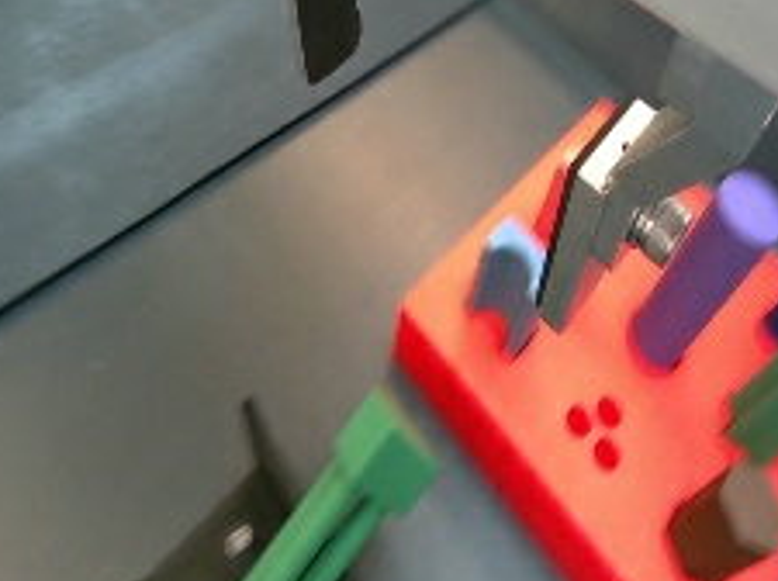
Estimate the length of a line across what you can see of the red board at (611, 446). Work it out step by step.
True span ≈ 19.0 cm
Endpoints: (522, 517), (761, 329)
Apparent span = √((761 − 522)² + (517 − 329)²) = 304 px
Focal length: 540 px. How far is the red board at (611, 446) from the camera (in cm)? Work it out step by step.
Depth = focal length × true span ÷ apparent span = 540 × 19.0 ÷ 304 = 33.8 cm
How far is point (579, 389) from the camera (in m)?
0.323
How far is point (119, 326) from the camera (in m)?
0.357
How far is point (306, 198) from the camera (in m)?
0.424
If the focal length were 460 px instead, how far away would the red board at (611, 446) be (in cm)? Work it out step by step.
Depth = focal length × true span ÷ apparent span = 460 × 19.0 ÷ 304 = 28.8 cm
